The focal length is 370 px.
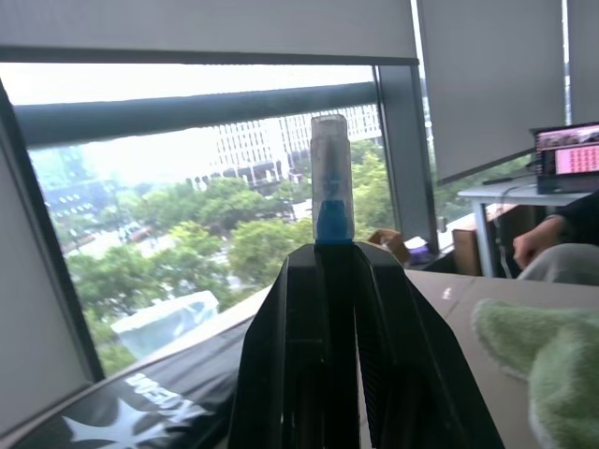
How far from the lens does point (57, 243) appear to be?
666 millimetres

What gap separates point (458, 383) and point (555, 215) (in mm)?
972

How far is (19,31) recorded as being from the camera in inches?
26.24

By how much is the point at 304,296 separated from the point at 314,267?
0.013 metres

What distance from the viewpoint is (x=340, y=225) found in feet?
0.309

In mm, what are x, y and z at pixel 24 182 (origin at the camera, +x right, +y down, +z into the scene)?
(-516, -82, 683)

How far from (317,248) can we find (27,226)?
0.707 meters

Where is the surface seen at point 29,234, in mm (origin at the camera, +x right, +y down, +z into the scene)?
(-462, 14, 622)

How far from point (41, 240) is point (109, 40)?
0.439 meters

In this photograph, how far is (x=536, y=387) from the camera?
0.336 meters

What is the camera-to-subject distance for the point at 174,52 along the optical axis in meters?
0.871

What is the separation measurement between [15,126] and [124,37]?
28.8 cm

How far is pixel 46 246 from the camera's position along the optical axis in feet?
2.123

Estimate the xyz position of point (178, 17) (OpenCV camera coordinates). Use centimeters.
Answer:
(-28.4, -49.0, 85.3)

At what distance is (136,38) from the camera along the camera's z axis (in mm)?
805

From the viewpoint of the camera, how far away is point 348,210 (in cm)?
9.7

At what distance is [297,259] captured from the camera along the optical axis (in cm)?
8.9
